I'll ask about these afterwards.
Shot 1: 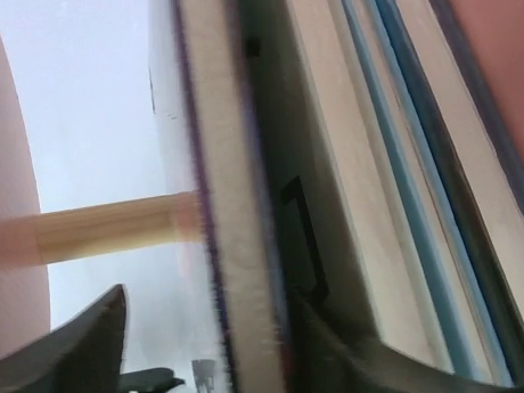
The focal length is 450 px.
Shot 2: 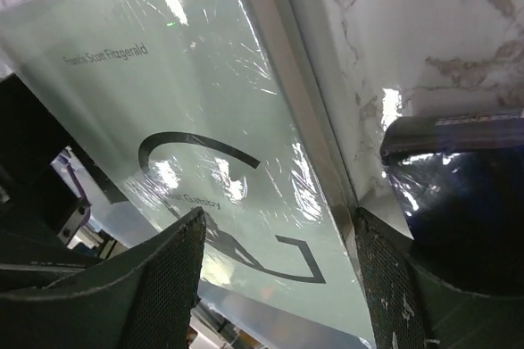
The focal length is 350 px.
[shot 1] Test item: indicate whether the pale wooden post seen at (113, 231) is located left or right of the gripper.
Left, as far as I can tell.

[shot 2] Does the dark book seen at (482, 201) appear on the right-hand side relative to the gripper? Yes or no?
Yes

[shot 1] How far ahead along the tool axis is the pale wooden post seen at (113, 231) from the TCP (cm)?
8.7 centimetres along the approach axis.

